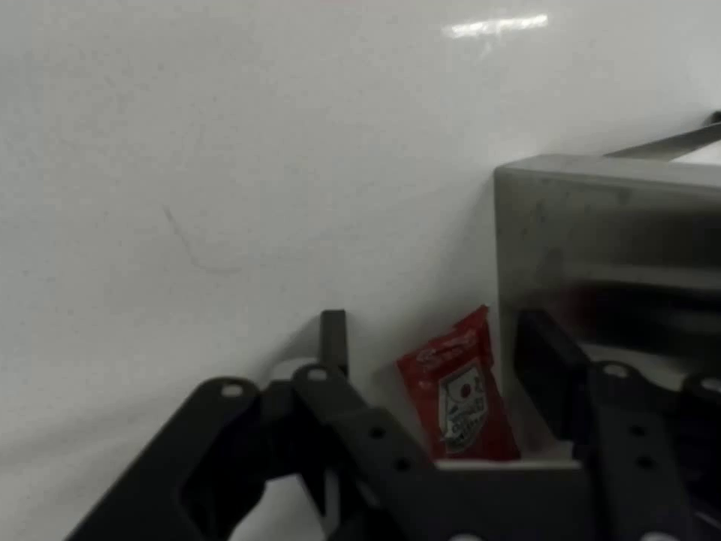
- Report the depth value at the red packet at pixel <462, 398>.
A) 10 centimeters
B) 19 centimeters
- B)
- Check which of the spot at pixel <365, 285> and the spot at pixel <695, 138> is farther from the camera.
A) the spot at pixel <695, 138>
B) the spot at pixel <365, 285>
- A)
- What's the z-distance of the metal napkin holder at pixel <564, 225> from the camera?
A) 16 centimeters
B) 24 centimeters
- A)
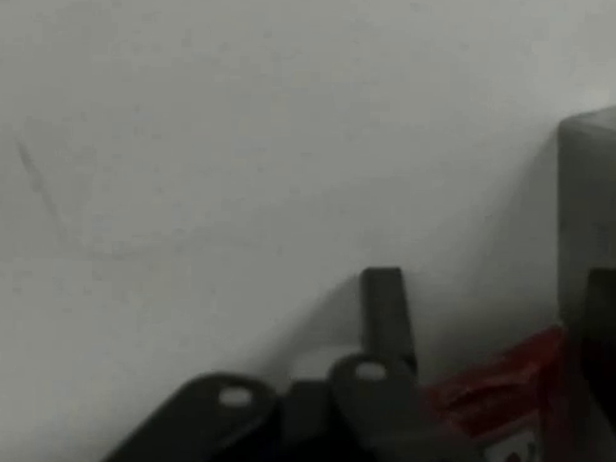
- Report the depth value at the spot at pixel <267, 292>.
A) 16 centimeters
B) 34 centimeters
- A)
- What's the z-distance of the small red packet at pixel <516, 420> from the camera?
A) 18 centimeters
B) 29 centimeters
- A)
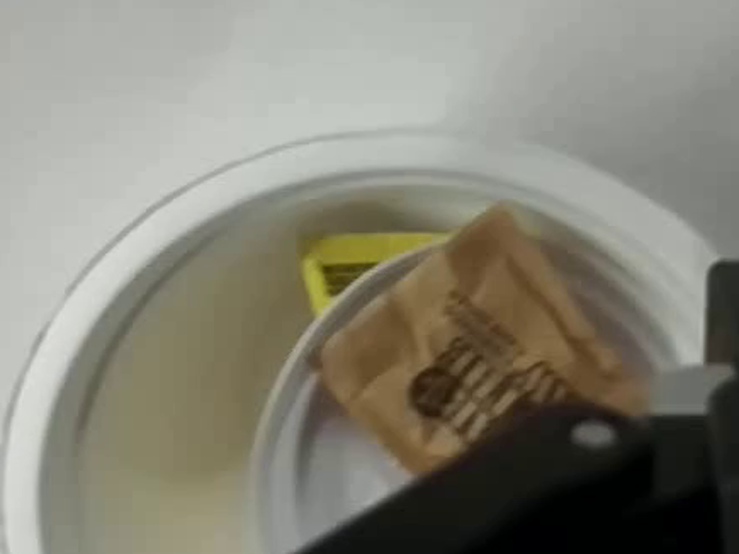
- Report the depth value at the smaller round dish at pixel <338, 485>.
A) 52 centimeters
B) 12 centimeters
C) 5 centimeters
D) 24 centimeters
- D)
- What's the z-distance of the brown paper packet at pixel <473, 357> from the camera?
A) 8 centimeters
B) 13 centimeters
C) 4 centimeters
D) 23 centimeters
- D)
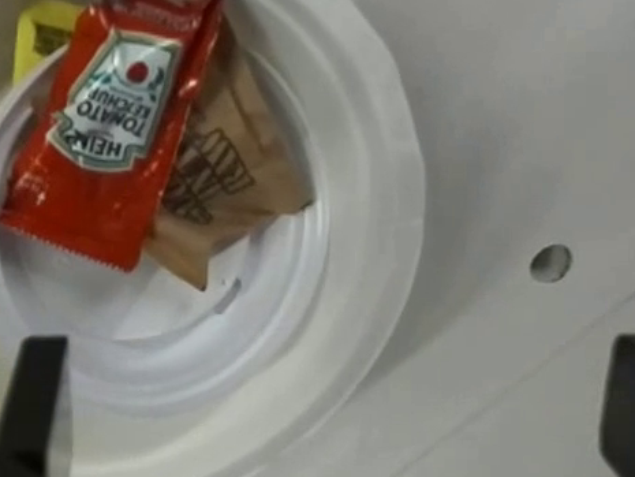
- Report the depth value at the red ketchup packet at pixel <96, 189>.
A) 21 centimeters
B) 9 centimeters
C) 14 centimeters
D) 6 centimeters
- A)
- What's the z-distance of the brown packet at pixel <250, 156> from the camera?
A) 41 centimeters
B) 72 centimeters
C) 23 centimeters
- C)
